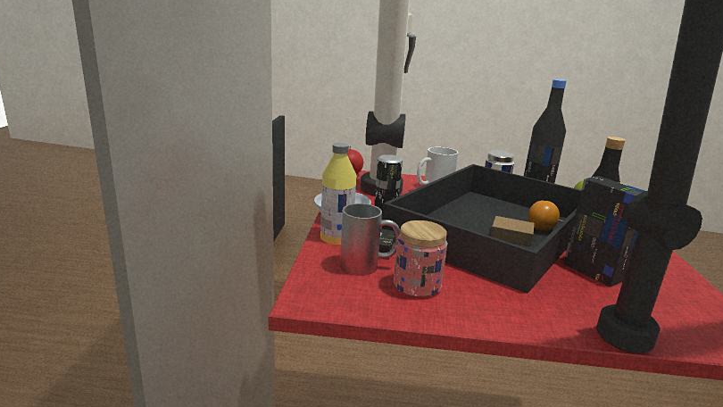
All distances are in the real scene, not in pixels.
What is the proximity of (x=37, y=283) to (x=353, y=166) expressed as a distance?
204.4cm

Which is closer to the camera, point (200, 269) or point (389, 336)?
point (389, 336)

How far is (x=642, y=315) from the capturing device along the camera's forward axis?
0.644 metres

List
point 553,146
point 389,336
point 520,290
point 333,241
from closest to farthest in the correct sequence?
point 389,336, point 520,290, point 333,241, point 553,146

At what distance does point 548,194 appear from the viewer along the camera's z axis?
111.3 cm

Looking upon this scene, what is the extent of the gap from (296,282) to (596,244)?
52.4 cm

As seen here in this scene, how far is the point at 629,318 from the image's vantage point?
651 mm

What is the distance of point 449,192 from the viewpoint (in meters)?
1.134

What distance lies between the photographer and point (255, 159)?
122.5cm

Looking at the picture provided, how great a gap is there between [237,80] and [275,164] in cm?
183.0

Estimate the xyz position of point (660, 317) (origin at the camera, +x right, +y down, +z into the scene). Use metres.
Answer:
(0.469, 0.179, 0.740)

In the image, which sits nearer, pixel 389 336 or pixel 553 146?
pixel 389 336

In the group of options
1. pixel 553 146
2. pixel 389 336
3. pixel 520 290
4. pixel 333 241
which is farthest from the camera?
pixel 553 146

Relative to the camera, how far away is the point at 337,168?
86.5 centimetres

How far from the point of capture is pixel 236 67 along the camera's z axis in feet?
3.361

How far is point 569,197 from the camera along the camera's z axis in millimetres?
1085

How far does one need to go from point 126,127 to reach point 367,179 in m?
0.634

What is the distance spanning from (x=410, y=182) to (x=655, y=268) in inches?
28.69

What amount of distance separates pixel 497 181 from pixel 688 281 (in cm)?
45.8

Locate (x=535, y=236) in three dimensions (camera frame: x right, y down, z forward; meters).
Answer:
(0.365, 0.070, 0.991)

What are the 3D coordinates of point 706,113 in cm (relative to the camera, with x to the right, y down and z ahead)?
(39.6, -10.3, 54.3)

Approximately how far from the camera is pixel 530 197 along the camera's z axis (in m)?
1.141
